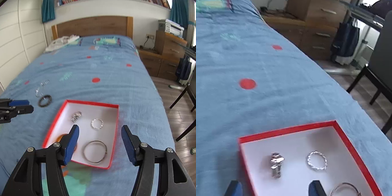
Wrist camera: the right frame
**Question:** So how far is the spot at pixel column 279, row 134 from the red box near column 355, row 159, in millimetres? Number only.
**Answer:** 156

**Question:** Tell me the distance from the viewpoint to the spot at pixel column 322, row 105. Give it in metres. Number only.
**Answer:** 0.462

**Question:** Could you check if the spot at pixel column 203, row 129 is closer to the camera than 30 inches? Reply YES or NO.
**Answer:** YES

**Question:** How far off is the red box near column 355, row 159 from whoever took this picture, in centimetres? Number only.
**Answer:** 31.8

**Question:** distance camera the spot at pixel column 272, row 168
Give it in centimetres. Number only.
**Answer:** 28.3

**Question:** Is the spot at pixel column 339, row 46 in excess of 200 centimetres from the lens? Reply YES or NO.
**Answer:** NO

